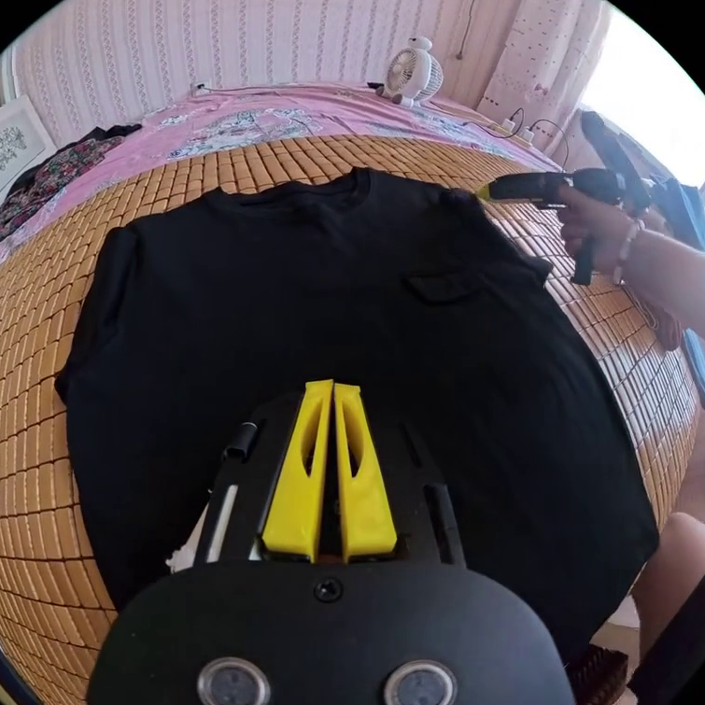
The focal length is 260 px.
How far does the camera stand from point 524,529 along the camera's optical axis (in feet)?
0.514

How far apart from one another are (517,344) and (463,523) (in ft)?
0.609

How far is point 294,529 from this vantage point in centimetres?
5.7

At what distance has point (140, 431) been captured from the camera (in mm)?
149

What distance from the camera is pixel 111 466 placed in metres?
0.129

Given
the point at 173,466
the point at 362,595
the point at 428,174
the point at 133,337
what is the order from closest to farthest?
the point at 362,595 < the point at 173,466 < the point at 133,337 < the point at 428,174

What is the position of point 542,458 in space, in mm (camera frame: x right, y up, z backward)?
(173, -89, -189)

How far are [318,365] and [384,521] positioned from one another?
0.149m

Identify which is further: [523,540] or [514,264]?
[514,264]

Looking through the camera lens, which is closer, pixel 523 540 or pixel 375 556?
pixel 375 556

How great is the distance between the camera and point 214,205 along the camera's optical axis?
284 mm

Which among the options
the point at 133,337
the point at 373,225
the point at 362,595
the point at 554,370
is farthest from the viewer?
the point at 373,225

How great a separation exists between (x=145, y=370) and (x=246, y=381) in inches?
3.53

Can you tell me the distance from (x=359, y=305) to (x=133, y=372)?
0.205 metres

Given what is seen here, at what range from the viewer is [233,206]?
28.6 cm

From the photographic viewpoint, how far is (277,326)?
0.699ft

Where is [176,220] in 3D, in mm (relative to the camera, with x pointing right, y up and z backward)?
(-212, 169, -260)

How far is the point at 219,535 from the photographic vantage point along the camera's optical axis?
5.2 centimetres

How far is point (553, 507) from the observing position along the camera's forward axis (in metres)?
0.167

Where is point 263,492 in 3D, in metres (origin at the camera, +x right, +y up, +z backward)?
(-0.025, -0.040, -0.065)

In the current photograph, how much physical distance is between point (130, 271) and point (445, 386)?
0.326 m

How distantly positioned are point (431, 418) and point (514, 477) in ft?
0.294
